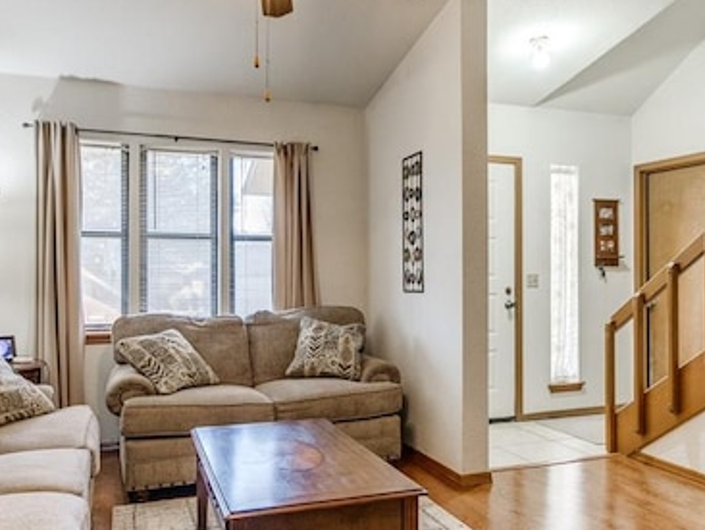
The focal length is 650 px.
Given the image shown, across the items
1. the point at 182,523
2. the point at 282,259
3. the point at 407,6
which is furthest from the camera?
the point at 282,259

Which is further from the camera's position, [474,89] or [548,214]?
[548,214]

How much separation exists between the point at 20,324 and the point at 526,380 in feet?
12.6

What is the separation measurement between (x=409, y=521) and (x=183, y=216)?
3.42 meters

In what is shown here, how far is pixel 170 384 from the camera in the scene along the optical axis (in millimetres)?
3983

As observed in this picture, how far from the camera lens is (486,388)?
3.75 m

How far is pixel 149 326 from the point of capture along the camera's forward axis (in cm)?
449

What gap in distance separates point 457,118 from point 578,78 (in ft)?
6.37

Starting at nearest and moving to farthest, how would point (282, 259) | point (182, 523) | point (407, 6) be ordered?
point (182, 523) < point (407, 6) < point (282, 259)

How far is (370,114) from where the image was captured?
5.23m

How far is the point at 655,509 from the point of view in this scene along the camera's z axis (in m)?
3.26

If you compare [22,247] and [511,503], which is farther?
[22,247]

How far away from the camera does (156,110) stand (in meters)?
4.93

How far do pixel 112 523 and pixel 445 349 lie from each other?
2.00 meters

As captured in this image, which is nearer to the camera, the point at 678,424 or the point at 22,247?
the point at 678,424

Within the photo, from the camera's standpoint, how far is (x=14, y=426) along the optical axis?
312 centimetres

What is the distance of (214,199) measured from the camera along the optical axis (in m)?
5.07

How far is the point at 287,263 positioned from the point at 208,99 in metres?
1.38

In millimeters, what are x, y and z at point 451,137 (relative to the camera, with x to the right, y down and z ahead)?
(592, -749, 3805)

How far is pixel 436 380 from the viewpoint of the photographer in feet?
13.3

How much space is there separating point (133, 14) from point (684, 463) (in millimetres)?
4235

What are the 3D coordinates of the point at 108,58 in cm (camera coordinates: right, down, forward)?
(-160, -136, 443)

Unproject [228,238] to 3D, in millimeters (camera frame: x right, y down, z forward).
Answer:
(-937, -206, 5068)
